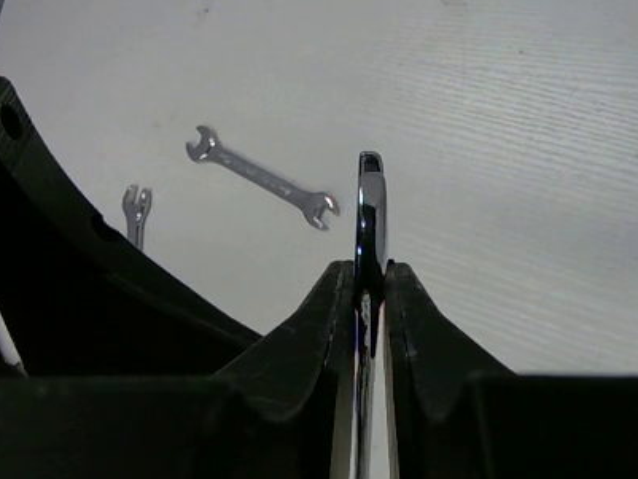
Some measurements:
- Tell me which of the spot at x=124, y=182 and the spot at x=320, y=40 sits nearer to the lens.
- the spot at x=320, y=40
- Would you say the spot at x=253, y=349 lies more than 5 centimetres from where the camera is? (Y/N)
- Y
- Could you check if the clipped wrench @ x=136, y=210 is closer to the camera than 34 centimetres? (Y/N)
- N
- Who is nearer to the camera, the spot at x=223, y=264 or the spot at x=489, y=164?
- the spot at x=489, y=164
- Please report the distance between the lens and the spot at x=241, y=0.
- about 42.4 centimetres
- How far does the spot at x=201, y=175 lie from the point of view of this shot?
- about 42.7 centimetres
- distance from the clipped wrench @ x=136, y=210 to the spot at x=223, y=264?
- about 9.6 centimetres
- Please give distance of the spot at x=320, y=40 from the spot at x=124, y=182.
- about 18.9 centimetres
